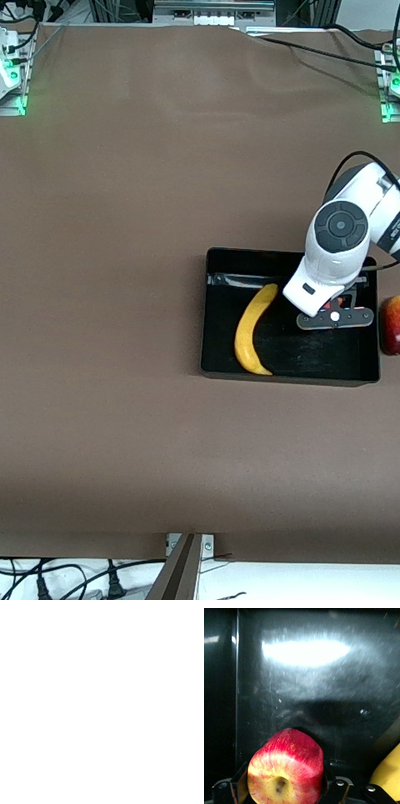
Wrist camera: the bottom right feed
camera range to the apple at (286, 769)	5 in
spatial distance the apple at (286, 769) to pixel (335, 671)	4 in
pixel (317, 709) distance from viewpoint	7 in
pixel (217, 647) distance to camera	6 in
